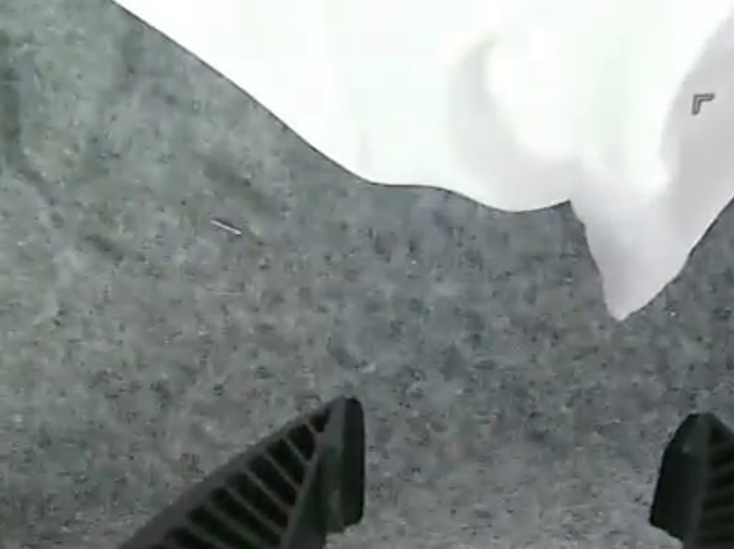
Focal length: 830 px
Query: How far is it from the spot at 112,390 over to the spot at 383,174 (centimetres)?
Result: 9.3 cm
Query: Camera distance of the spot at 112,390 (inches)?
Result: 8.6 in
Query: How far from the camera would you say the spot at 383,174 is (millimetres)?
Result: 189 mm
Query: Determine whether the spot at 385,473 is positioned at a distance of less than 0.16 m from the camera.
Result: nope
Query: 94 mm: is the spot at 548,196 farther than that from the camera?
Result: yep
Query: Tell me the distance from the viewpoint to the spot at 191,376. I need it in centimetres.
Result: 21.6 cm
